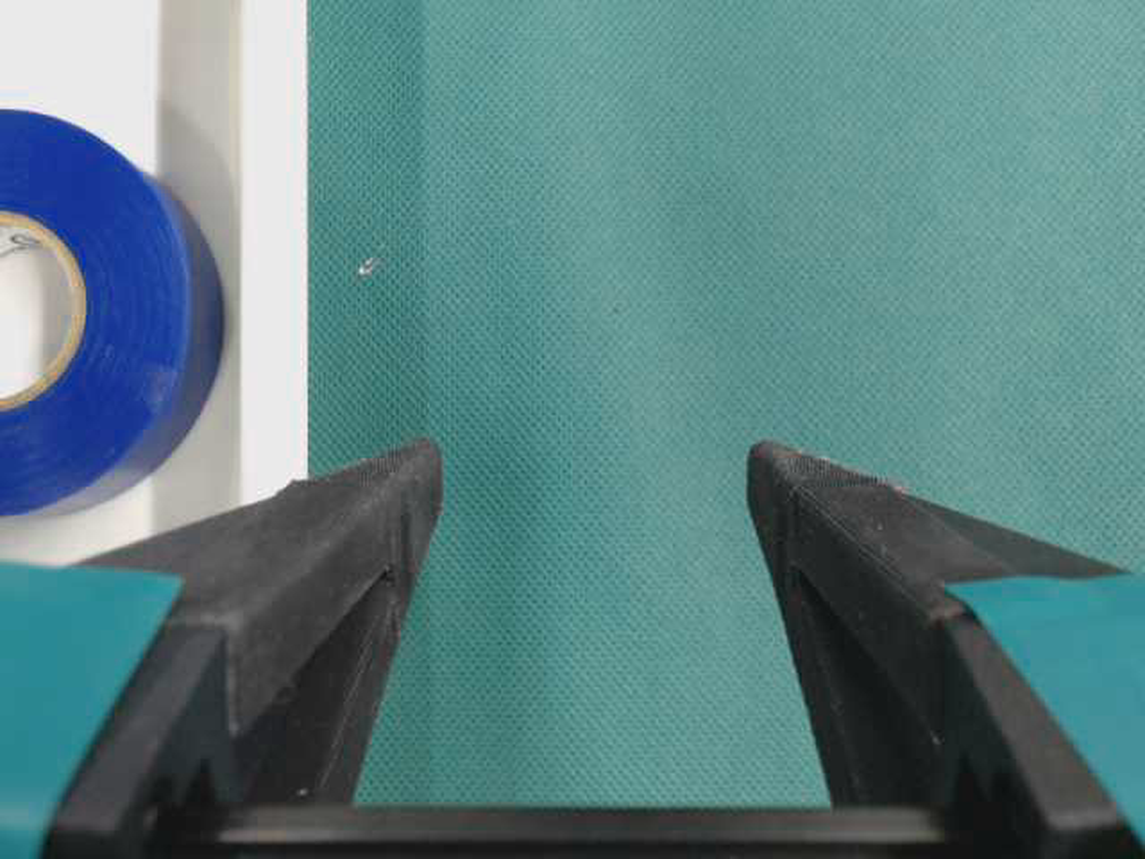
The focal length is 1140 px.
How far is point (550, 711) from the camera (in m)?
0.21
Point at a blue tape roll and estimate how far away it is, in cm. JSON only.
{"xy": [126, 401], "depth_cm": 20.4}
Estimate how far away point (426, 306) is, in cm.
22.3
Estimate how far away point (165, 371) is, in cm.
20.4
